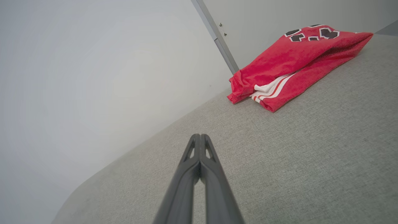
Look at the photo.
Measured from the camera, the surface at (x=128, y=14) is 47.5 cm away.
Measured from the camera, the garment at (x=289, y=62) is 26.9 cm away.
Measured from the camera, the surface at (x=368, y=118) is 16.5 cm away.
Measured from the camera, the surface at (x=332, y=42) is 23.4 cm away.
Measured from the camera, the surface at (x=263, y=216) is 15.7 cm away.
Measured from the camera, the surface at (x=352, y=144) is 15.6 cm away.
